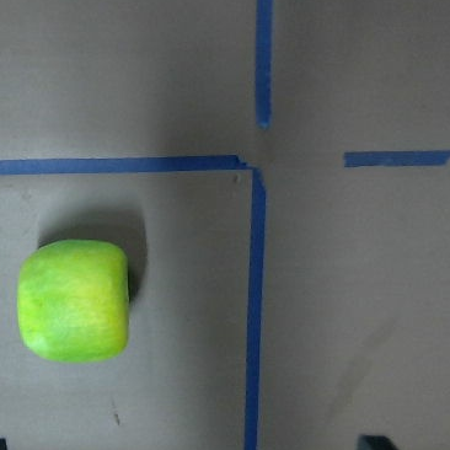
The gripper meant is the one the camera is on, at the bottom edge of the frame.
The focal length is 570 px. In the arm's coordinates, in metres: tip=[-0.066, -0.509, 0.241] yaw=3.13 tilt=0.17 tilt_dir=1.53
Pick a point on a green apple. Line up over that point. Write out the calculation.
Green apple: pixel (73, 296)
Spot straight below the gripper: (160, 229)
Offset right in the picture ≈ -0.053 m
Offset up in the picture ≈ -0.022 m
Picture right, in the arm's axes = (cos(yaw), sin(yaw)) = (cos(3.13), sin(3.13)) = (-1.000, 0.012)
Picture up, in the arm's axes = (-sin(yaw), cos(yaw)) = (-0.012, -1.000)
Move = offset right * picture right + offset up * picture up = -0.053 * (-1.000, 0.012) + (-0.022) * (-0.012, -1.000) = (0.053, 0.021) m
Goal = tip + move = (-0.066, -0.509) + (0.053, 0.021) = (-0.013, -0.488) m
Length of the move = sqrt(0.053^2 + 0.021^2) = 0.057 m
Lined up before moving (within 0.02 m)? 0.057 >= 0.02, so no
